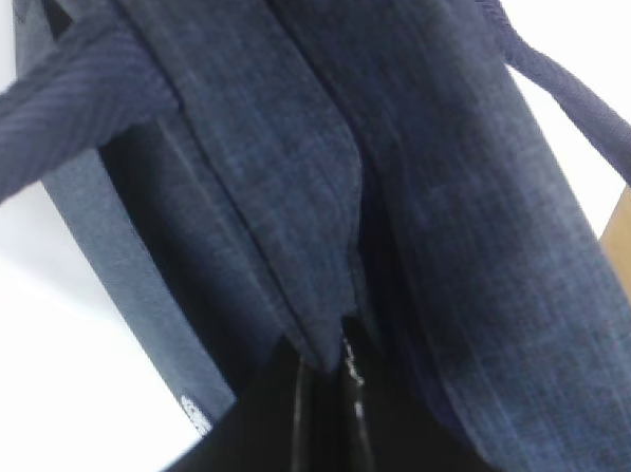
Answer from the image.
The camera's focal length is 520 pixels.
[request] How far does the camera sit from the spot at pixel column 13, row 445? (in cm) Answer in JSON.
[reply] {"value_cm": 24.8}
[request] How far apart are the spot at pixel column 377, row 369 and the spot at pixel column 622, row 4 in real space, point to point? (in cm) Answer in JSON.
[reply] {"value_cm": 38.9}
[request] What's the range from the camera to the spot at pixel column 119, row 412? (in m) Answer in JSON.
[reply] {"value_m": 0.262}
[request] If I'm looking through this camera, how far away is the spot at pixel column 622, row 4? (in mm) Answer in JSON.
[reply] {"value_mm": 365}
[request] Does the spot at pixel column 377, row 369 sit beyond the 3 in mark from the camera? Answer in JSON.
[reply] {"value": true}
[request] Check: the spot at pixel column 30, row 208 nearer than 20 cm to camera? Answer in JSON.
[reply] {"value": false}
